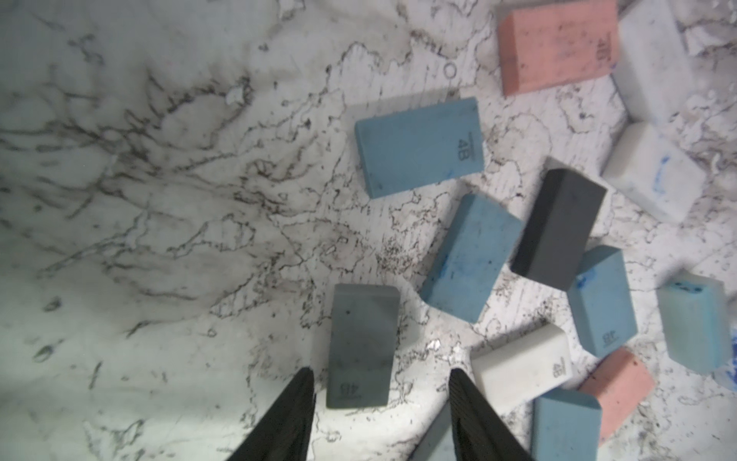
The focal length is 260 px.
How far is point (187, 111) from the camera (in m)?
0.080
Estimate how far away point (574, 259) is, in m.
0.106
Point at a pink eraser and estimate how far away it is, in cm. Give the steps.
Location: (555, 47)
Edges: (499, 54), (618, 35)
Size in the image = sqrt((618 - 499)^2 + (54 - 35)^2) = 121 px
Real size ≈ 4.5 cm
Distance = focal length * real size / size in the image = 260 * 4.5 / 121 = 9.7 cm
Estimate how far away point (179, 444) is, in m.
0.097
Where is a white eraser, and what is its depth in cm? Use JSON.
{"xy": [519, 367], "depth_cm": 11.0}
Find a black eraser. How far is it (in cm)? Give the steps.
Location: (559, 227)
Edges: (529, 215), (588, 238)
Size in the image = sqrt((588 - 529)^2 + (238 - 215)^2) = 63 px
Real size ≈ 2.5 cm
Distance = focal length * real size / size in the image = 260 * 2.5 / 63 = 10.3 cm
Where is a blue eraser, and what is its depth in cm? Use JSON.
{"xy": [419, 146], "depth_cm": 8.6}
